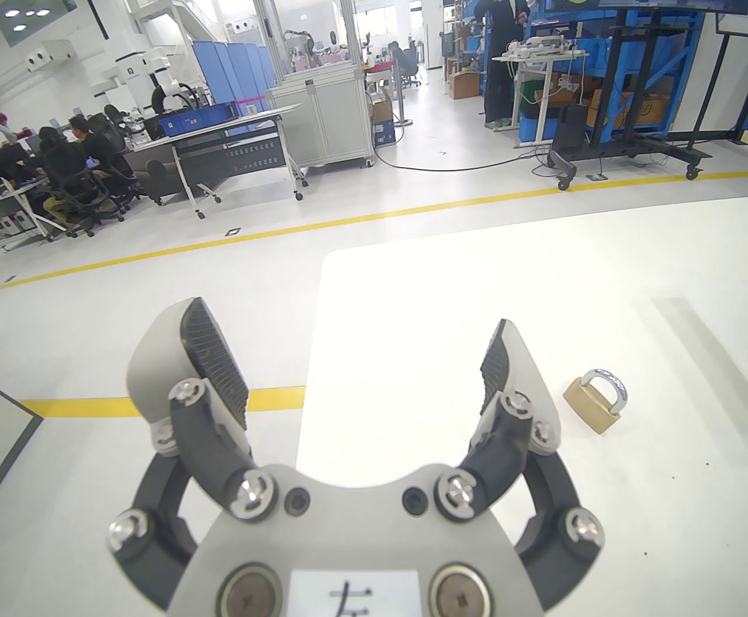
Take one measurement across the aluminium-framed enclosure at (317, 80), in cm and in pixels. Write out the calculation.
Real size ≈ 88.3 cm
Edges: (274, 86), (363, 75)
Size in the image = √((363 − 274)² + (86 − 75)²) = 90 px
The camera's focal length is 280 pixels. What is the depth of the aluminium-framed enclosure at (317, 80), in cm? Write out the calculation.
Depth = focal length × real size / size in the image = 280 × 88.3 / 90 = 274.7 cm
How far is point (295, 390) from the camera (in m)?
1.203
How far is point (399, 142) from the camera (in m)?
3.560
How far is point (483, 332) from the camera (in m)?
0.351
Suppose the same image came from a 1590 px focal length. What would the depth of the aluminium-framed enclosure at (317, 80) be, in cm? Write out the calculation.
Depth = focal length × real size / size in the image = 1590 × 88.3 / 90 = 1560.0 cm
